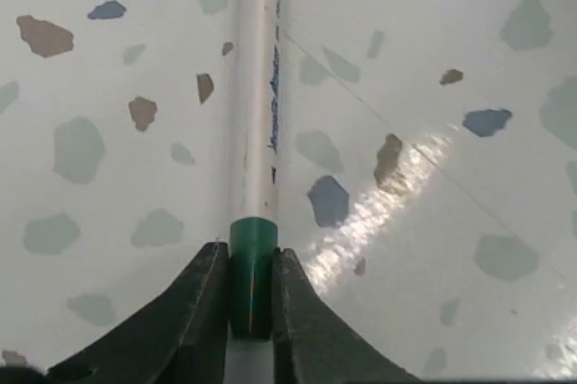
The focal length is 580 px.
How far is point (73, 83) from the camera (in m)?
0.18
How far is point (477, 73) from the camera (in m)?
0.19
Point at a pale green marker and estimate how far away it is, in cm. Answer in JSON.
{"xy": [254, 139], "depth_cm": 15.4}
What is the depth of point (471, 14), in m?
0.19
